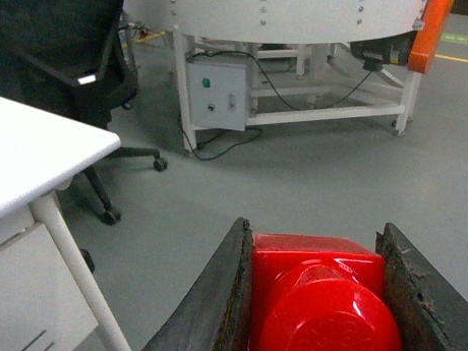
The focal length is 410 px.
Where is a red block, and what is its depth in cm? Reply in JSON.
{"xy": [319, 310], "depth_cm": 7.0}
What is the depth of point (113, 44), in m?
1.493
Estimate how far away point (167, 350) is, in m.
0.062
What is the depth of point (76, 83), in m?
1.345
